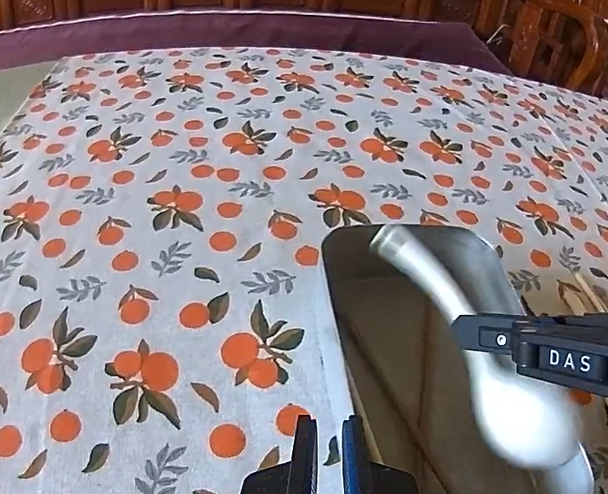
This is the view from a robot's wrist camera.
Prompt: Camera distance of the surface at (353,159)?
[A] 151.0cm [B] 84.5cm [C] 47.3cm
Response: C

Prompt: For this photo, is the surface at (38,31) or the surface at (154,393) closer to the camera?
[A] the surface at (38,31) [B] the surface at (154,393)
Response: B

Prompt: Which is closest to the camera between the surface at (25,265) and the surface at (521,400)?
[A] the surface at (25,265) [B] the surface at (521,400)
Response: B

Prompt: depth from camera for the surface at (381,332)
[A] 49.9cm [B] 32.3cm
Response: B

